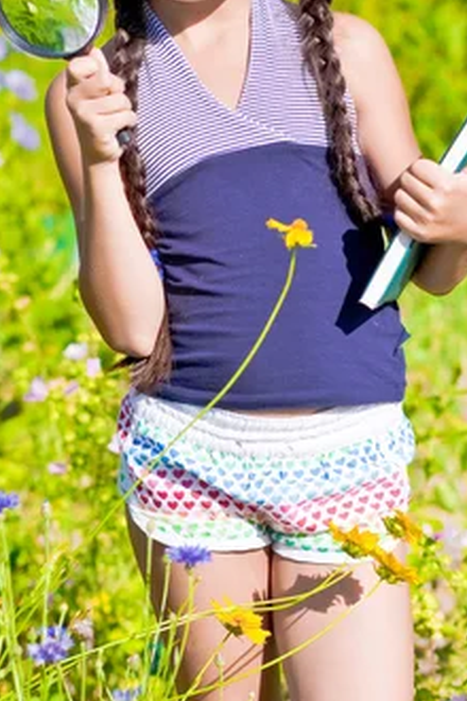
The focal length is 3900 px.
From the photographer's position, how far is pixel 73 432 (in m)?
5.50

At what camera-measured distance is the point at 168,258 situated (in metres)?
4.26

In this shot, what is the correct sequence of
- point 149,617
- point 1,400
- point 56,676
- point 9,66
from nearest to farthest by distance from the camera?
1. point 56,676
2. point 149,617
3. point 1,400
4. point 9,66

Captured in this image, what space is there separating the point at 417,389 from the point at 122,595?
24.0 inches

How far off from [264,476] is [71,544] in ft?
6.53

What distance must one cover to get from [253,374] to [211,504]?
0.56ft

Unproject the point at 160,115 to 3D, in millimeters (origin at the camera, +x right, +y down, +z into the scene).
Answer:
(-80, -256, 4260)

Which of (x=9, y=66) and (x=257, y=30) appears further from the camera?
(x=9, y=66)

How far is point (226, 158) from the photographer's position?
4.20 meters

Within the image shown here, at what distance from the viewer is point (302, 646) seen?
4049 millimetres

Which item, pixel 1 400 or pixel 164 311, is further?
pixel 1 400

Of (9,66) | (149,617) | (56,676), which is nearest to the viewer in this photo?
(56,676)

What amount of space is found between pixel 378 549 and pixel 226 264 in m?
0.54

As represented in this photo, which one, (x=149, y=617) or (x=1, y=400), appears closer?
(x=149, y=617)

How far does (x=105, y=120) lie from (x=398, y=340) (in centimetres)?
58

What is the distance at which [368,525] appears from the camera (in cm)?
417

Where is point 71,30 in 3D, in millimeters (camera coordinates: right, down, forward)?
(-161, -317, 3864)

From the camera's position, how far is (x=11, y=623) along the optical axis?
389 centimetres

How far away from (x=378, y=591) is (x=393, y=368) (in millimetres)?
265

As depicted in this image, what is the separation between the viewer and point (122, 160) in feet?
14.0

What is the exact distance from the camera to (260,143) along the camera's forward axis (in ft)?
13.9

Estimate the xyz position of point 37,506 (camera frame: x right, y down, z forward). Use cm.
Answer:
(-33, 26, 647)

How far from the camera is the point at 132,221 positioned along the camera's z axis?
159 inches
